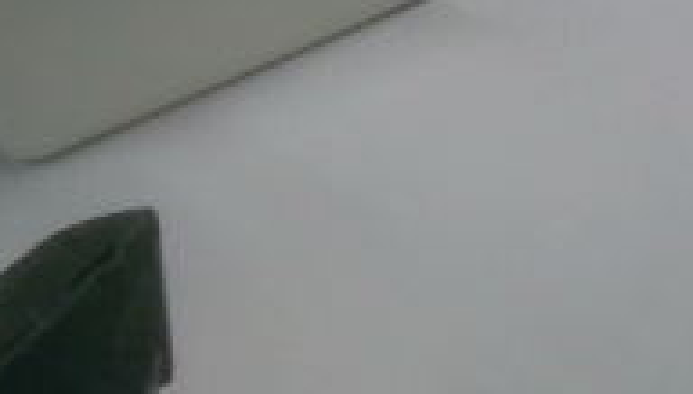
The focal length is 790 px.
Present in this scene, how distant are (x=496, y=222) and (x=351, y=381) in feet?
0.29

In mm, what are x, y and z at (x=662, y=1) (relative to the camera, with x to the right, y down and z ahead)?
(179, -110, 426)

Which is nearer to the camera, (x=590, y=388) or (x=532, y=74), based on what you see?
(x=590, y=388)

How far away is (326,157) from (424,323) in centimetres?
11.6

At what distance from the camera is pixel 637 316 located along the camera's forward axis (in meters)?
0.25

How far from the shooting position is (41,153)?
1.283 ft

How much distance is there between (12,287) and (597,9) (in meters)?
0.41

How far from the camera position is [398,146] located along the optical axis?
354 millimetres

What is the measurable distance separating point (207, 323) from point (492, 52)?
0.21 meters

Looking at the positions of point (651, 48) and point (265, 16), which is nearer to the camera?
point (651, 48)

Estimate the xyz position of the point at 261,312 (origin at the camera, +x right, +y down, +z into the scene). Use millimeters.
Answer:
(-29, 41, 283)

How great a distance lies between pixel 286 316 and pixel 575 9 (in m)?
0.26

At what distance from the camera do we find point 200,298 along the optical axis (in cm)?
29.6

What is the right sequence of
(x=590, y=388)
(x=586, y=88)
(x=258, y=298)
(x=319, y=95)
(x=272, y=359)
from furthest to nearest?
1. (x=319, y=95)
2. (x=586, y=88)
3. (x=258, y=298)
4. (x=272, y=359)
5. (x=590, y=388)

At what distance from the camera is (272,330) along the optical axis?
10.85 inches

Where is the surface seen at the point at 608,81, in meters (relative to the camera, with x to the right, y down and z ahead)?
(0.126, -0.056, 0.366)

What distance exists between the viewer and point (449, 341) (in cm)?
25.6

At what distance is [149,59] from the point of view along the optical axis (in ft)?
1.29

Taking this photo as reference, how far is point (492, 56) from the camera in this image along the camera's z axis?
1.336 ft

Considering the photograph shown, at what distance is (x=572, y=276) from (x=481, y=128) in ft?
0.34

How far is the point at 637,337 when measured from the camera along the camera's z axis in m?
0.24

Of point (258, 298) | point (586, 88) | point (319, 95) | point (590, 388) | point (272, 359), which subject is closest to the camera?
point (590, 388)
